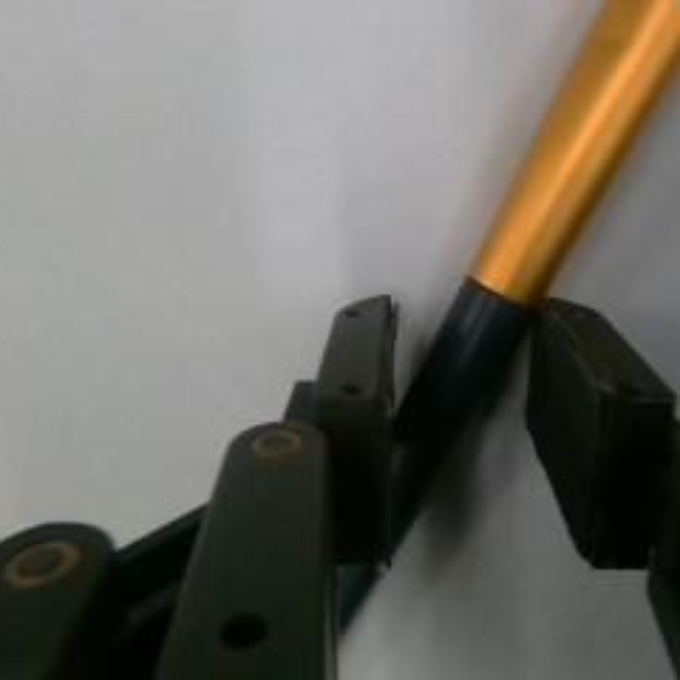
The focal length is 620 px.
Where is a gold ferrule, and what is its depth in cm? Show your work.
Position in the image: (630, 55)
Edges: (543, 123), (617, 165)
Apparent size = √((617 - 543)² + (165 - 123)²) = 85 px
Physical size ≈ 1.3 cm
Depth = focal length × physical size / apparent size = 620 × 1.3 / 85 = 9.5 cm
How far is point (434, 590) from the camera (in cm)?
12.1
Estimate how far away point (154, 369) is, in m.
0.117
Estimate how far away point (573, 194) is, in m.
0.095
